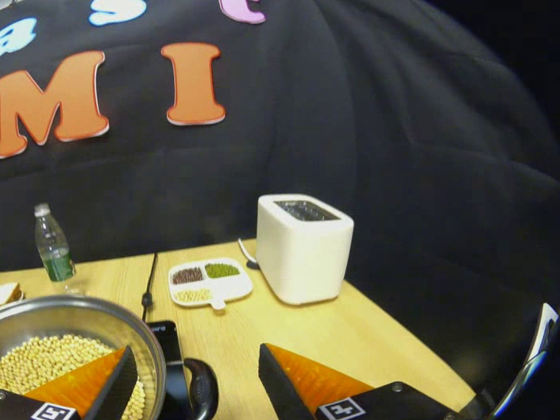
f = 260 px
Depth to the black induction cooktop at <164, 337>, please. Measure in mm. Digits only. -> 254
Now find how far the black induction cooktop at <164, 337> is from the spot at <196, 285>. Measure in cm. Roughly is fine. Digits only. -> 19
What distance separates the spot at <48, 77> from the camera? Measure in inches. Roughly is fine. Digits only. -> 15
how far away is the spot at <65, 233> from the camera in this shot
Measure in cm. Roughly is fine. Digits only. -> 51
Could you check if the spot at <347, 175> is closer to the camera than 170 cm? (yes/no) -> yes
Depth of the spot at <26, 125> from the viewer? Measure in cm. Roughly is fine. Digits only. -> 38
